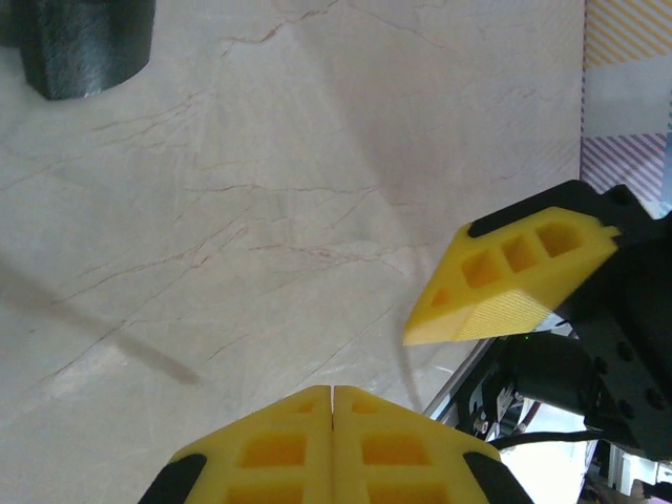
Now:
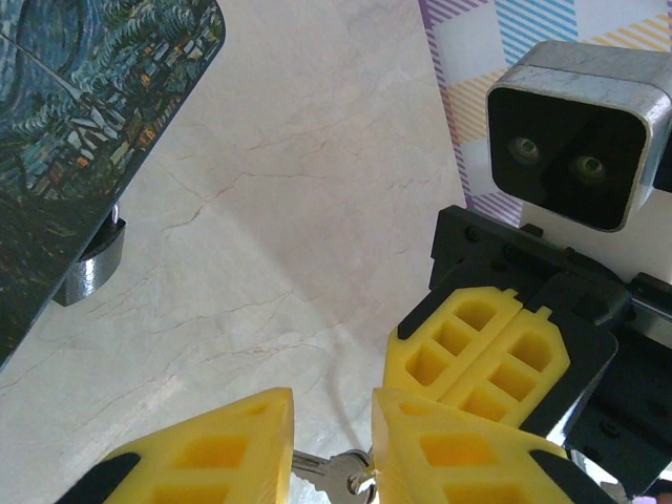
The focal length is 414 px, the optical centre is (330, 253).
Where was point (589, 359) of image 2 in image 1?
moved
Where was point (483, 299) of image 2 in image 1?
moved
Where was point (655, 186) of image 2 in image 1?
out of view
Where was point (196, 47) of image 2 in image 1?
out of view
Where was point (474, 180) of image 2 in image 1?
[592, 117]
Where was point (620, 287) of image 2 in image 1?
out of view
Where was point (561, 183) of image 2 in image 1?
out of view
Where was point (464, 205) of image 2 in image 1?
[578, 144]
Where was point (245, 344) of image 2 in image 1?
[309, 241]
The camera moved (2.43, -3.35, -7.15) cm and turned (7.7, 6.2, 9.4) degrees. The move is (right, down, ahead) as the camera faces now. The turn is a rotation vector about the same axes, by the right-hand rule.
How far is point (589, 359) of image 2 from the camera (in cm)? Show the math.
In image 1: it moved, so can't triangulate
Depth ~ 11.1 cm
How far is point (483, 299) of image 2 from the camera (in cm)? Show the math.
In image 1: it moved, so can't triangulate
Depth ~ 13.1 cm
